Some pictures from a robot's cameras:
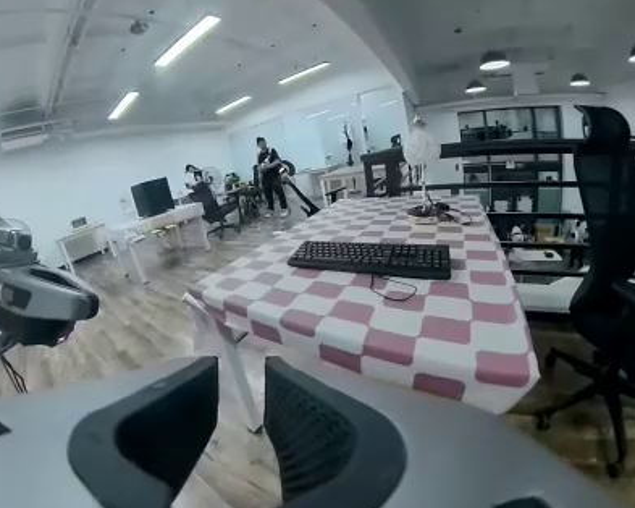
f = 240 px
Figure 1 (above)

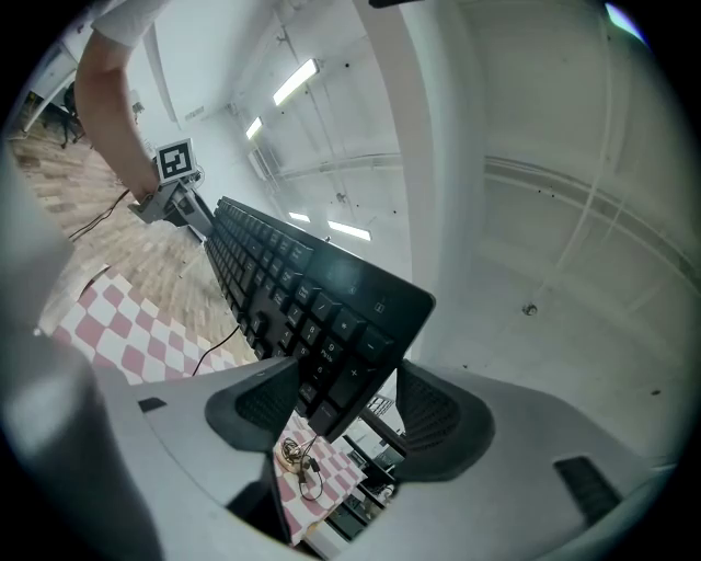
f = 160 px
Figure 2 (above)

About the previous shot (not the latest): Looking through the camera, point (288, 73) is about 17.7 ft away.
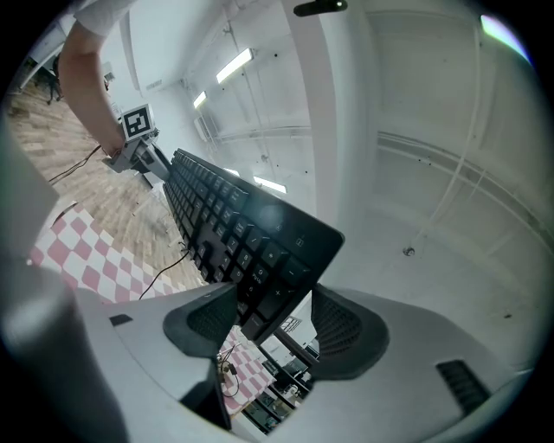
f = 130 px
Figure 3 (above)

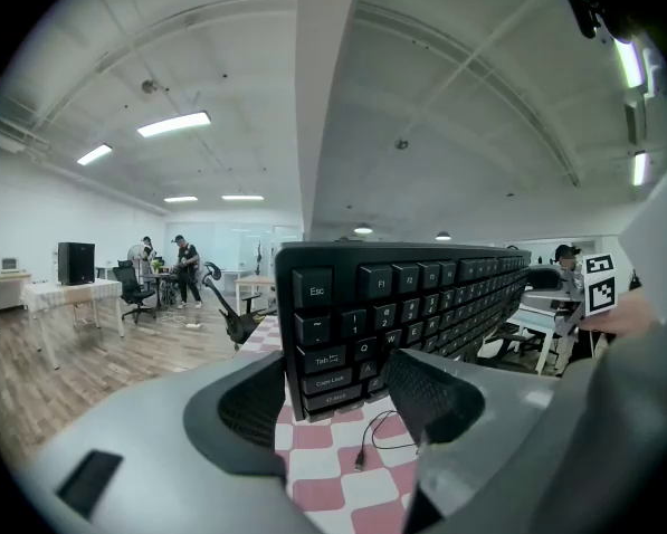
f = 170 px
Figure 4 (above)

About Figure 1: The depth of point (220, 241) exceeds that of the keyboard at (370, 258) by 10.4 ft.
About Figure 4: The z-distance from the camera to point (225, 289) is 15.9 ft.
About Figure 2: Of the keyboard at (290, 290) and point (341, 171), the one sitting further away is point (341, 171).
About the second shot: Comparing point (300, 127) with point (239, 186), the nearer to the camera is point (300, 127).
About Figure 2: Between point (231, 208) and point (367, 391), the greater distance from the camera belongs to point (231, 208).
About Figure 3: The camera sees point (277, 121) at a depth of 8.1 ft.
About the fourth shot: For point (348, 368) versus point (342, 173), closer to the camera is point (348, 368).
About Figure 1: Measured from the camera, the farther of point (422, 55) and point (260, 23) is point (422, 55).
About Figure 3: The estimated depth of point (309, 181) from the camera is 11.2 ft.
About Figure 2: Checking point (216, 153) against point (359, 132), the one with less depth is point (359, 132).
